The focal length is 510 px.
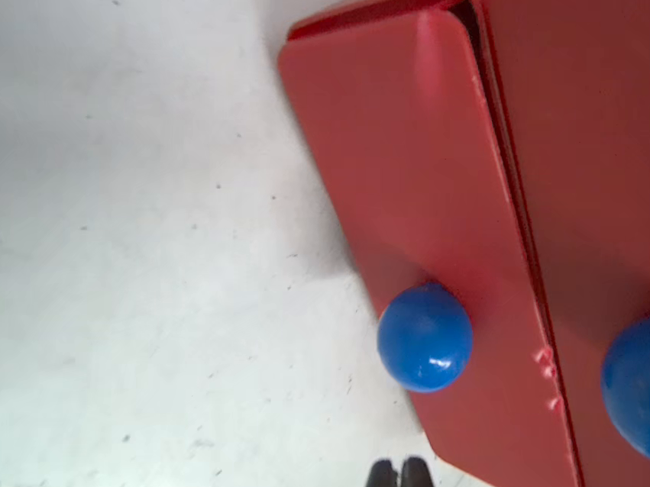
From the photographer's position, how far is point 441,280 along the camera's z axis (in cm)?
16.6

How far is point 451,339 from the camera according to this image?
161 mm

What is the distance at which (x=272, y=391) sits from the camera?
0.182m

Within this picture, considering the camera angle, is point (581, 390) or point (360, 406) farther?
point (360, 406)

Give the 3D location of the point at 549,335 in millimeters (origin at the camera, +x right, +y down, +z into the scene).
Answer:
(67, 25, 151)

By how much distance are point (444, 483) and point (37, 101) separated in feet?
0.789

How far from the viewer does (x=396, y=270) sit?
0.589ft

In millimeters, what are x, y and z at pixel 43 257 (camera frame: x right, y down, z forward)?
(-65, 2, 128)

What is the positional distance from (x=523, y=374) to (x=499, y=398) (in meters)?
0.020

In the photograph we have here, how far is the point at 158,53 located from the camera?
0.451 ft

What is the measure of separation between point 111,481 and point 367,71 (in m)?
0.123

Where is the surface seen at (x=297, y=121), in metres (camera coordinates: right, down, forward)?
(-0.008, -0.039, 0.171)

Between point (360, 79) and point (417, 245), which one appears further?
point (417, 245)

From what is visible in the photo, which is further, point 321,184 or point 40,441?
point 321,184

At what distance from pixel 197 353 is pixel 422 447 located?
0.137 meters

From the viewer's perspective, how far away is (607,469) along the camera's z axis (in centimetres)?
16.6

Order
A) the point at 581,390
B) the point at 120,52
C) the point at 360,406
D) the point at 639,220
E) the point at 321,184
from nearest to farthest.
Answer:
1. the point at 639,220
2. the point at 120,52
3. the point at 581,390
4. the point at 321,184
5. the point at 360,406

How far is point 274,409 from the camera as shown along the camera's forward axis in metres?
0.184

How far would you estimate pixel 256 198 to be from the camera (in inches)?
6.53

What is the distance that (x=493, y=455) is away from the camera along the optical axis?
0.207 meters

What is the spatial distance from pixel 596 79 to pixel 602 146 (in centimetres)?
1.5

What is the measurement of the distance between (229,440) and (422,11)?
0.133 meters

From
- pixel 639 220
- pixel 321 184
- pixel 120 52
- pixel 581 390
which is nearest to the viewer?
pixel 639 220
